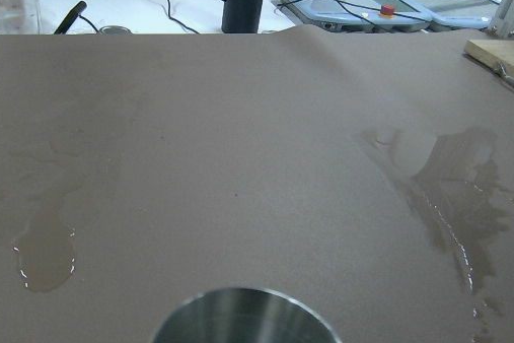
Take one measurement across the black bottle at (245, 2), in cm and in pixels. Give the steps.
Real span ~ 6.8 cm
Edges: (224, 2), (262, 2)
Span in the image = 262 - 224 = 38 px
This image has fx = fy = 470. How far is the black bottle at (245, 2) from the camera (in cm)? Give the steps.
Depth = focal length * real span / span in the image = 470 * 6.8 / 38 = 84.1 cm
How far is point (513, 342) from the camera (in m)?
0.268
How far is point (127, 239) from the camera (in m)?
0.298
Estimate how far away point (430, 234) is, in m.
0.335
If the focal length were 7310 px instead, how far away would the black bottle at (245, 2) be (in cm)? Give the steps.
Depth = focal length * real span / span in the image = 7310 * 6.8 / 38 = 1308.1 cm
